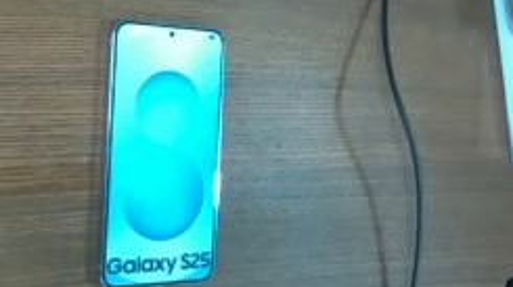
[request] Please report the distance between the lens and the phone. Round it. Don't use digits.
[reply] thirty-eight centimetres
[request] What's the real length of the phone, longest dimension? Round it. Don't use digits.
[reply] fourteen centimetres
